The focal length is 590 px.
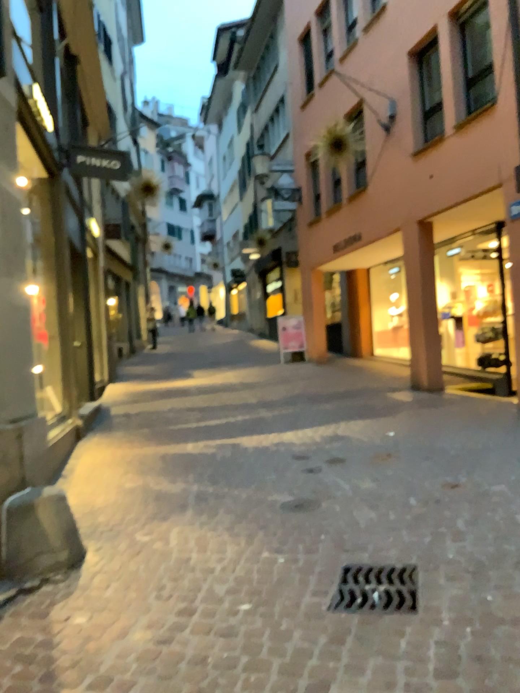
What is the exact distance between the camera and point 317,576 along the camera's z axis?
113 inches

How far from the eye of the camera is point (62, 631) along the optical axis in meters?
2.47

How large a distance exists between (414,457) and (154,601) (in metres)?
2.89

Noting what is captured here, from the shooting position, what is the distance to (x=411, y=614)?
2451mm

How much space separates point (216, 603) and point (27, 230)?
2454mm

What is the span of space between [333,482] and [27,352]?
2.33m

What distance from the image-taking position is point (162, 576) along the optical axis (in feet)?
9.55

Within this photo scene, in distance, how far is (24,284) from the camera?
350 cm

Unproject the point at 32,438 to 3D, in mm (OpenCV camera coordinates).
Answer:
(-1317, 580, 3406)

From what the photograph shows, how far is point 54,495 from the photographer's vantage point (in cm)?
323

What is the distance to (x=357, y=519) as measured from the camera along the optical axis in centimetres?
359

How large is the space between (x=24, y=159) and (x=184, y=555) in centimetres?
272

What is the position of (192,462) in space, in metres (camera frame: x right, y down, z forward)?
(-0.54, 1.00, 4.72)

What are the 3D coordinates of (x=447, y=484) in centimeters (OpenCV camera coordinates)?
(132, 103, 412)

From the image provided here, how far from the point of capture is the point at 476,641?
2203 mm

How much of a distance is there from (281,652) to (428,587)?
84cm

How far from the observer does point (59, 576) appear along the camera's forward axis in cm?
304
